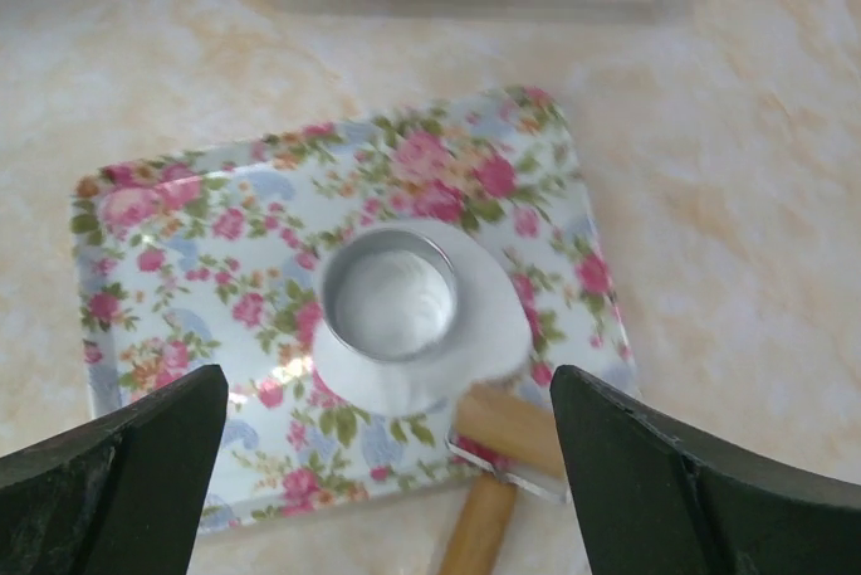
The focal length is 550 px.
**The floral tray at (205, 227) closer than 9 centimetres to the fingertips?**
no

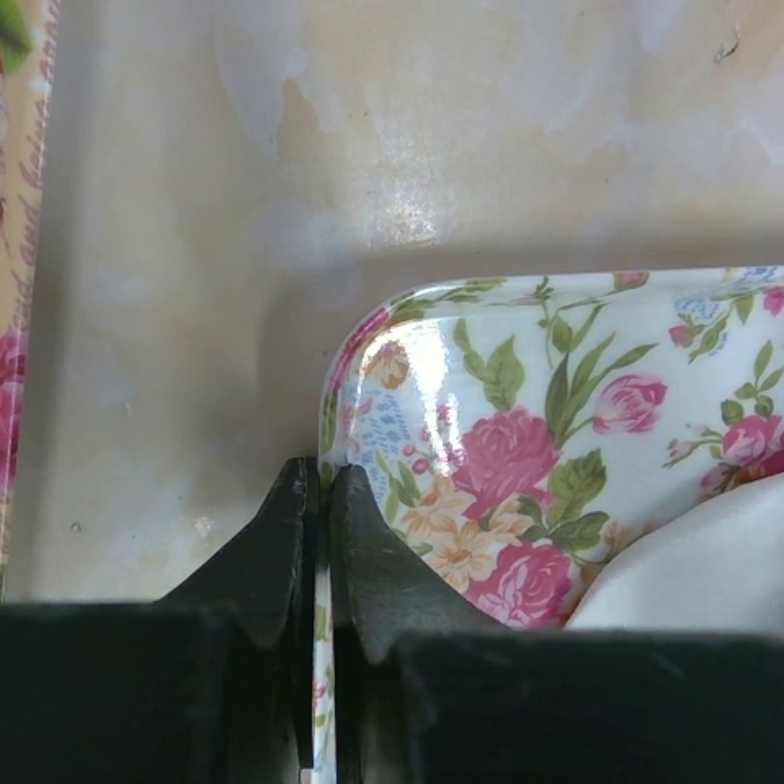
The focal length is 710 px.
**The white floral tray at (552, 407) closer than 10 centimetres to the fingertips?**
yes

